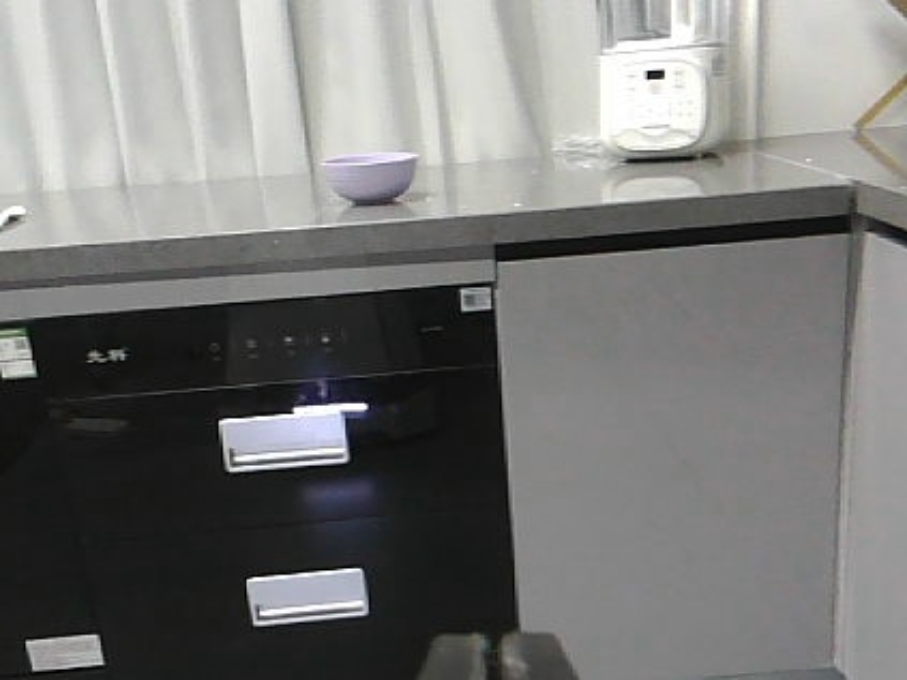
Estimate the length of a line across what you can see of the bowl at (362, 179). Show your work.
Actual size ~ 11.8 cm
Edge pixels: (324, 179), (412, 179)
Size in pixels = 412 - 324 = 88 px
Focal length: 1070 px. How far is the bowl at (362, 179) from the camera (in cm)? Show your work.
Depth = focal length * actual size / size in pixels = 1070 * 11.8 / 88 = 143.5 cm
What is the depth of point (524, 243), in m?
1.349
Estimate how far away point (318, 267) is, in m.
1.340
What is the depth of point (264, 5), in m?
1.801
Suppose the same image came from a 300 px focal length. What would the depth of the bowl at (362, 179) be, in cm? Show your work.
Depth = focal length * actual size / size in pixels = 300 * 11.8 / 88 = 40.2 cm
